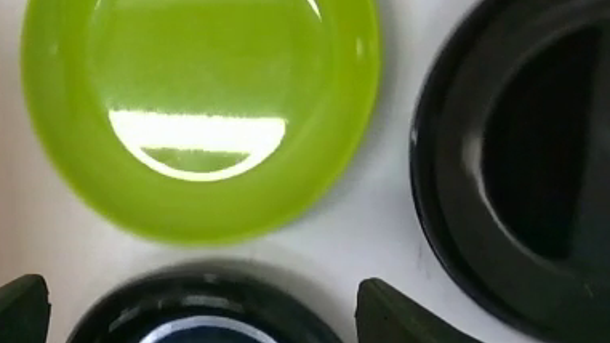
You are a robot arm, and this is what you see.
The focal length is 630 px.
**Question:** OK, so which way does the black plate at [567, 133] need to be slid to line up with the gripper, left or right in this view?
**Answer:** Left.

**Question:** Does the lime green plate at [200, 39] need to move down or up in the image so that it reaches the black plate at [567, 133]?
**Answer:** Down.

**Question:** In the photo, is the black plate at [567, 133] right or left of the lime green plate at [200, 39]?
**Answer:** Right.

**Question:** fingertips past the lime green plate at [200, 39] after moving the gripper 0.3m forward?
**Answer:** Yes.

